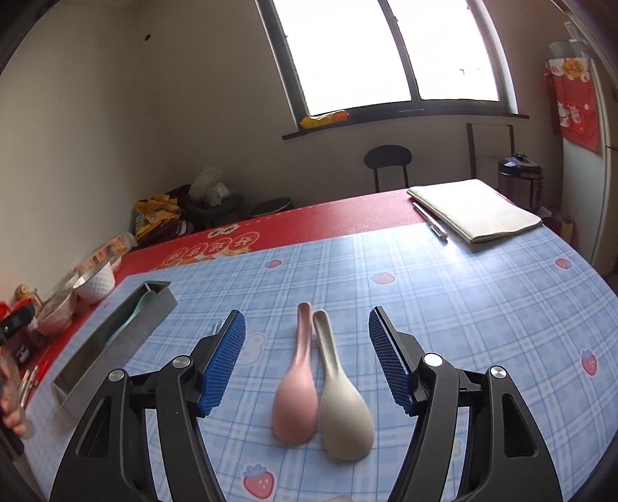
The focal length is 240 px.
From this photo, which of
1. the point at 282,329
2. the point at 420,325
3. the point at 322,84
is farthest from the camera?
the point at 322,84

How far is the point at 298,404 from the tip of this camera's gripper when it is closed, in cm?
7.5

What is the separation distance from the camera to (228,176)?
1.30 m

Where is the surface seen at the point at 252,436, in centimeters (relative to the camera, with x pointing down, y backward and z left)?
(14.2, -14.7, 4.2)

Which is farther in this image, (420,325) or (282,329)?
(282,329)

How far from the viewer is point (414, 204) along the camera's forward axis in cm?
42.7

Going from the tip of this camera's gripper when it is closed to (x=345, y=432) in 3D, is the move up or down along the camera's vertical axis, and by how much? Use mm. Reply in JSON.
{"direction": "down", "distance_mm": 80}

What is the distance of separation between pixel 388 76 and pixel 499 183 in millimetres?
841

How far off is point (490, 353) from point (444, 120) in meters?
1.30

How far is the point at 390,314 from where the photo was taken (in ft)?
0.74

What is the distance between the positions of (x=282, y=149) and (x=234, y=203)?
15.31 inches

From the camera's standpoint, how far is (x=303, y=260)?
371 mm

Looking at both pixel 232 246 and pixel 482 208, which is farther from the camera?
pixel 232 246

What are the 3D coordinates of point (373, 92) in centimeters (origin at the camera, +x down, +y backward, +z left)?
(-93.1, -108.2, -39.1)

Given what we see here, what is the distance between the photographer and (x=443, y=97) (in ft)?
3.30

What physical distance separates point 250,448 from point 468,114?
154.1cm

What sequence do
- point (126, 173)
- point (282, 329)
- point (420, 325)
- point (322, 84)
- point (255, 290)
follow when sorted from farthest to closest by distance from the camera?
point (322, 84) → point (126, 173) → point (255, 290) → point (282, 329) → point (420, 325)

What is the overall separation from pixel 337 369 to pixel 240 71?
4.682 ft

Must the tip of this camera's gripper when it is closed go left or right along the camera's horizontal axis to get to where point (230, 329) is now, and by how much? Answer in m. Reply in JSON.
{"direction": "left", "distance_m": 0.034}

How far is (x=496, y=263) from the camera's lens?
8.96 inches

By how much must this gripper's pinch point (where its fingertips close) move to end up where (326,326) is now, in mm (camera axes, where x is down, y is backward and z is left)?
(31, -94, -20)

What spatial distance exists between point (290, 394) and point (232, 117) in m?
1.37

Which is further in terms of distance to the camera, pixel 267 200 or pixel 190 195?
pixel 267 200

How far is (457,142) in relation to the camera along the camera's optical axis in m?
1.01

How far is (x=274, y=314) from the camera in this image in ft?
0.91

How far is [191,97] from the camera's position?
107.0cm

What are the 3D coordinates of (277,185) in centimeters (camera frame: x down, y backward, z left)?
(-40.2, -129.3, 15.3)
